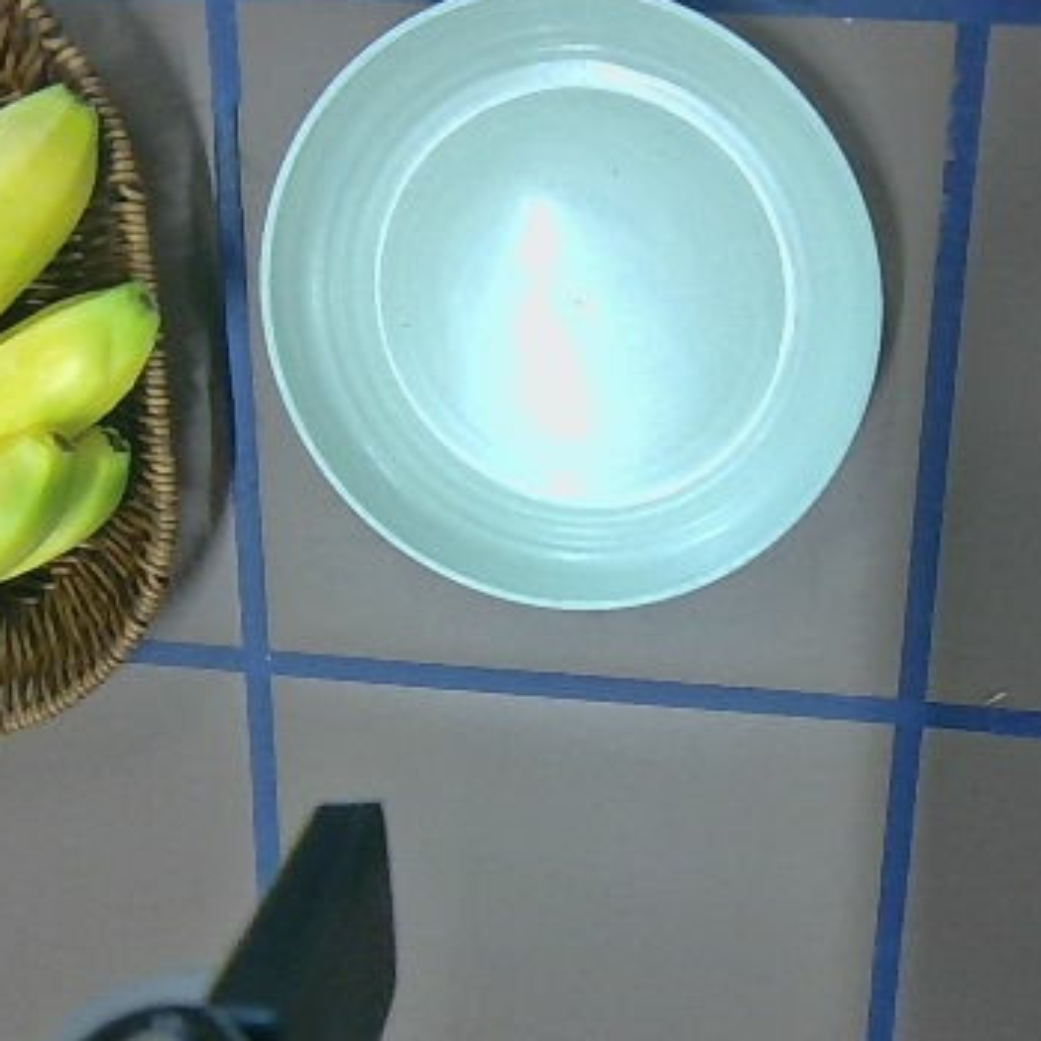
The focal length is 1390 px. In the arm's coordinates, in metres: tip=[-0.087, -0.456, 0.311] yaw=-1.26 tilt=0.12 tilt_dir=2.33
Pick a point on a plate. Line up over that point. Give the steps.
Plate: pixel (572, 263)
Going straight down, the gripper lands at: (863, 377)
Offset right in the picture ≈ -0.094 m
Offset up in the picture ≈ 0.034 m
Picture right, in the arm's axes = (cos(yaw), sin(yaw)) = (cos(-1.26), sin(-1.26)) = (0.306, -0.952)
Picture up, in the arm's axes = (-sin(yaw), cos(yaw)) = (0.952, 0.306)
Move = offset right × picture right + offset up × picture up = -0.094 × (0.306, -0.952) + 0.034 × (0.952, 0.306) = (0.004, 0.100) m
New position = tip + move = (-0.087, -0.456) + (0.004, 0.100) = (-0.083, -0.356) m
Length of the move = √(0.004² + 0.100²) = 0.100 m
Already lined up (within 0.02 m)? 0.100 ≥ 0.02, so no
